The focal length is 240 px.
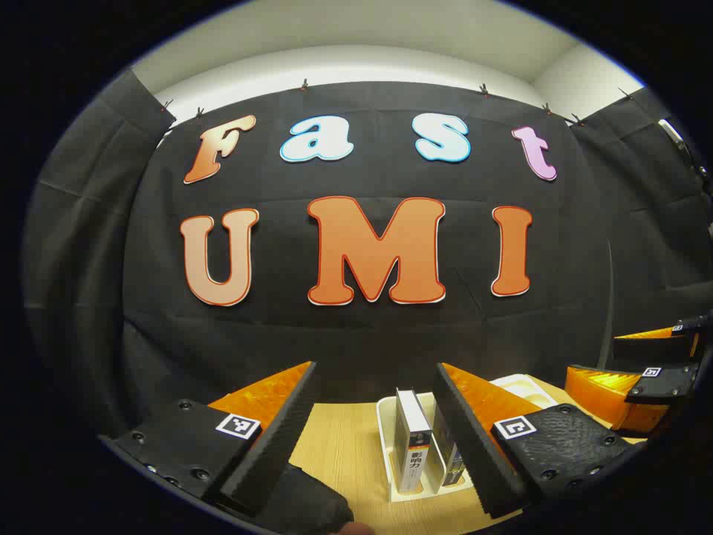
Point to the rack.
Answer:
(385,438)

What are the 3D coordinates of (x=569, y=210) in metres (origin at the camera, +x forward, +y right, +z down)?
(0.587, 0.774, -0.245)

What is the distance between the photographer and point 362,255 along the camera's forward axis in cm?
62.2

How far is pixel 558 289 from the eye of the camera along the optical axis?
59.3 cm

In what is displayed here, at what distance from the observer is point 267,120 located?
25.01 inches

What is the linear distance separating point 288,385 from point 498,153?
0.861m

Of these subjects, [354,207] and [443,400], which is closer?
[443,400]

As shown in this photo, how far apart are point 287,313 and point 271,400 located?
22.49 inches

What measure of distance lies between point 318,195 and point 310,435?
74.1cm

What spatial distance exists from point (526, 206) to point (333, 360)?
806 mm

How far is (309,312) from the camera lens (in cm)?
63.4

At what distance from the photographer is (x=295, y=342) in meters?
0.639

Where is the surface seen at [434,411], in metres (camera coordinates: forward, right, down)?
(0.406, 0.162, 0.353)

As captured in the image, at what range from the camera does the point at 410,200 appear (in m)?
0.617

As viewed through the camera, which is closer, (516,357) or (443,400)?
(443,400)

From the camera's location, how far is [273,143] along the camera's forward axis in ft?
2.078

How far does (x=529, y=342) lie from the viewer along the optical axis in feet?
1.943
